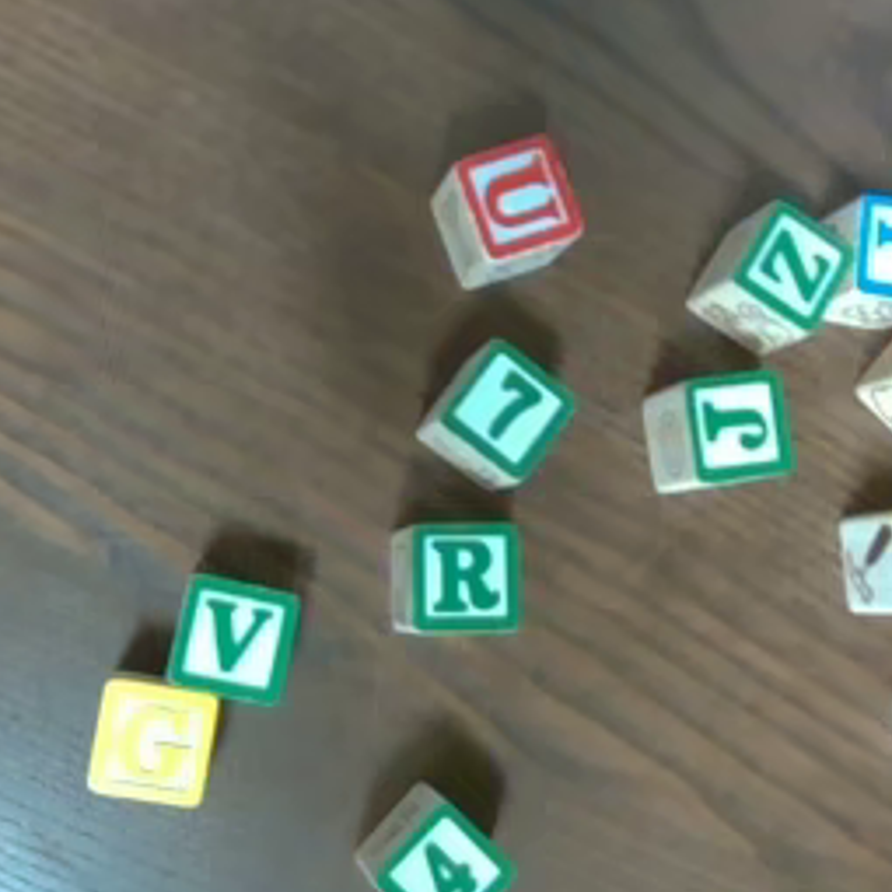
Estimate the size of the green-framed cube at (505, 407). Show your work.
Physical span ≈ 3.5 cm
Opposite edges: (463, 468), (535, 365)
Apparent span = √((535 - 463)² + (468 - 365)²) = 126 px
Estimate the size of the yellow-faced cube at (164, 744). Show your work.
Physical span ≈ 3.0 cm
Opposite edges: (95, 732), (209, 752)
Apparent span = √((209 - 95)² + (752 - 732)²) = 116 px
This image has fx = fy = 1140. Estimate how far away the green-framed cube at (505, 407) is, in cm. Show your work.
Distance from the camera = focal length × physical span / apparent span = 1140 × 3.5 / 126 = 31.7 cm
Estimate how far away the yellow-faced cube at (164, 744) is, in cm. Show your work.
Distance from the camera = focal length × physical span / apparent span = 1140 × 3.0 / 116 = 29.5 cm
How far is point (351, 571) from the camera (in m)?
0.339
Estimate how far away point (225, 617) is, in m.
0.303
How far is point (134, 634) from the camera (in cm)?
33.0
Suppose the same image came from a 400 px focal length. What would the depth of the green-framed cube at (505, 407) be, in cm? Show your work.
Distance from the camera = focal length × physical span / apparent span = 400 × 3.5 / 126 = 11.1 cm
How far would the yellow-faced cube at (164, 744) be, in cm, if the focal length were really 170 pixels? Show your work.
Distance from the camera = focal length × physical span / apparent span = 170 × 3.0 / 116 = 4.4 cm
